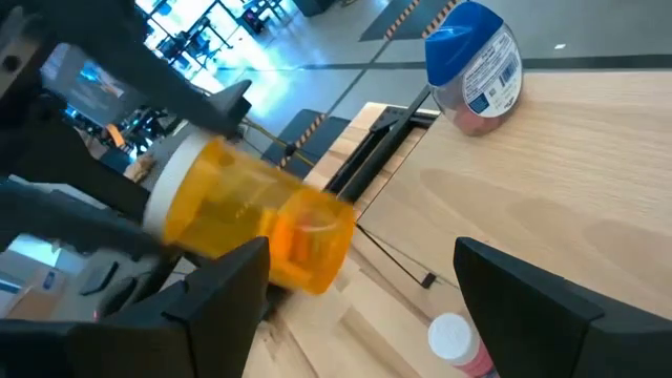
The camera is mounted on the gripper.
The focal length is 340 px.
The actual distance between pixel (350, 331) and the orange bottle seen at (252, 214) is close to 1.2 feet.
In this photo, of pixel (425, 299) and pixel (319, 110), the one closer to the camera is pixel (425, 299).
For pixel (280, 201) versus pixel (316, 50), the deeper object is pixel (316, 50).
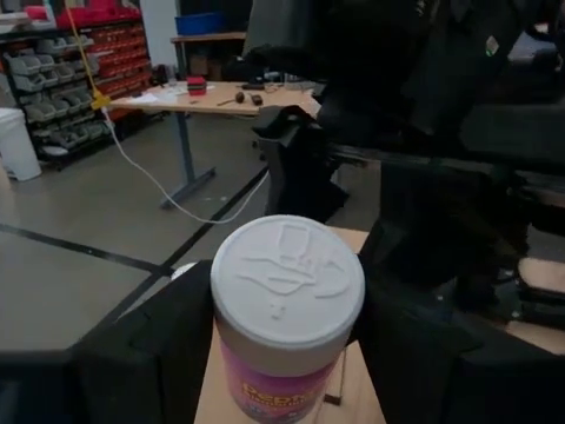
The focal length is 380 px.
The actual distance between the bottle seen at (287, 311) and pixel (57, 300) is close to 7.3 feet.
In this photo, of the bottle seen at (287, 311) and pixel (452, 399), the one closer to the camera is pixel (452, 399).
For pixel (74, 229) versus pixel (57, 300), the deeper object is pixel (74, 229).
